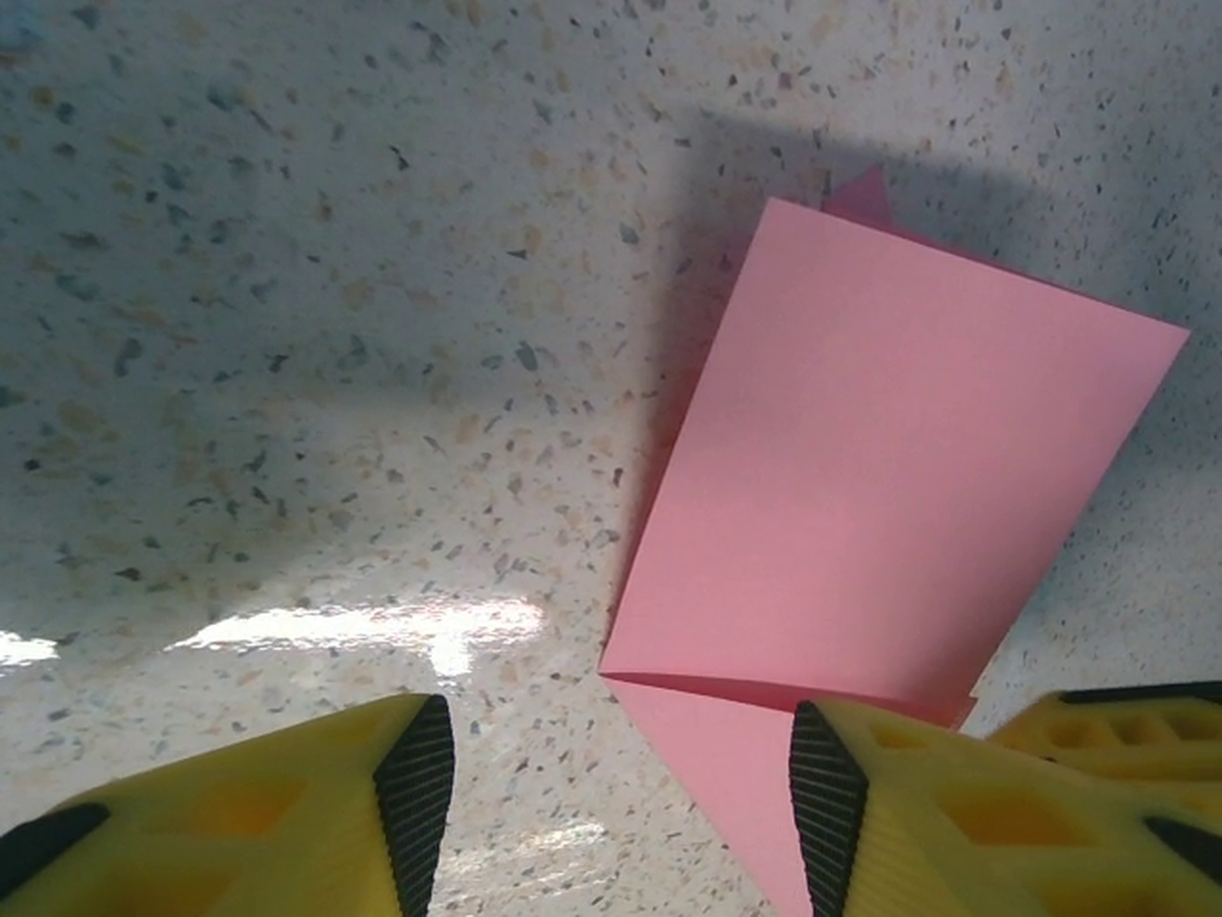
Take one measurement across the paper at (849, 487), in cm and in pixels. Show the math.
True span ≈ 12.4 cm
Edges: (679, 776), (981, 265)
Apparent span = √((981 − 679)² + (776 − 265)²) = 594 px
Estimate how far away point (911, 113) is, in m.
0.147
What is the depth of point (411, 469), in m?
0.115
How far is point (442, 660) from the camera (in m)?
0.128
